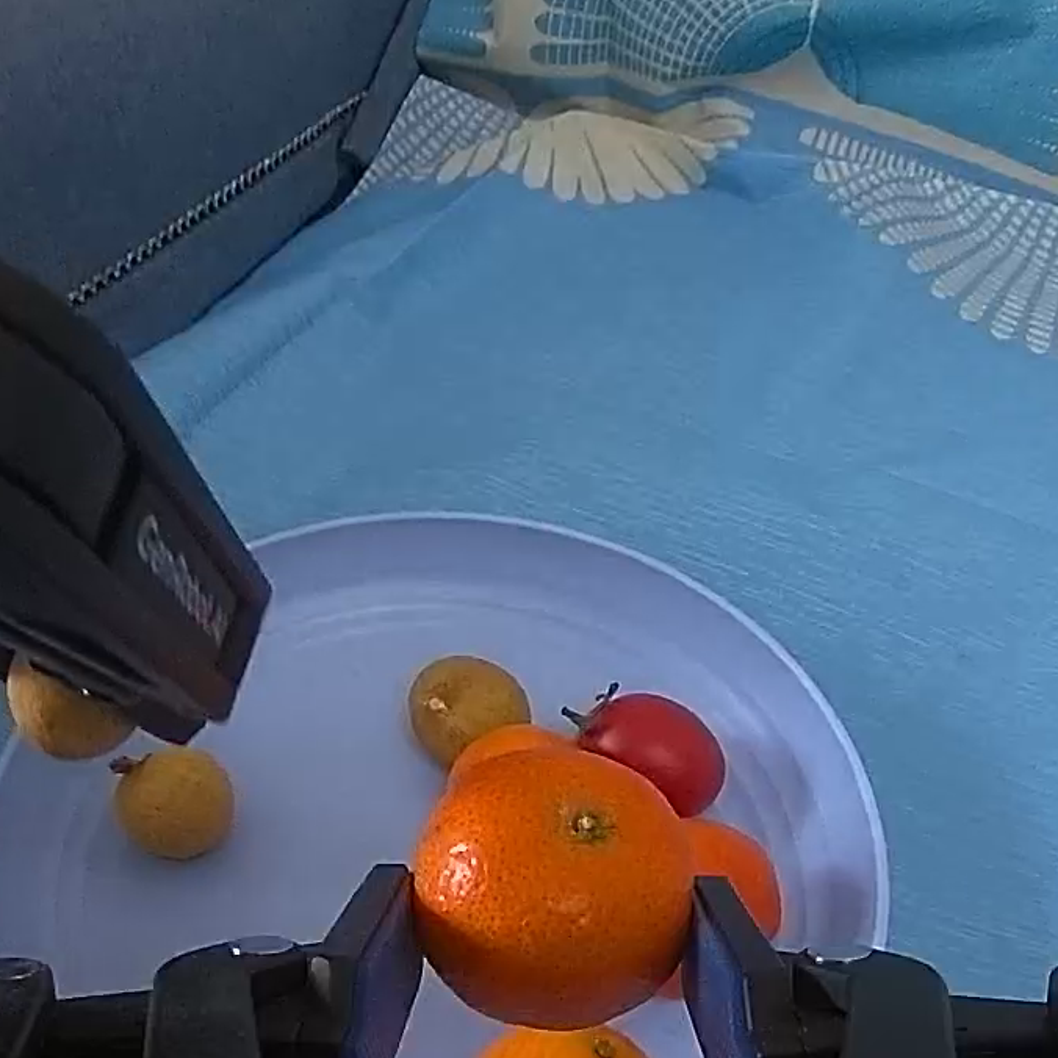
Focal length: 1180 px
1. I'm curious how wide the big orange at (553, 863) is.
approximately 32 millimetres
2. How far is the tiny red fruit at (640, 730) located from the big orange at (553, 863)?
approximately 137 millimetres
3. Depth estimate for the big orange at (553, 863), please.
approximately 129 millimetres
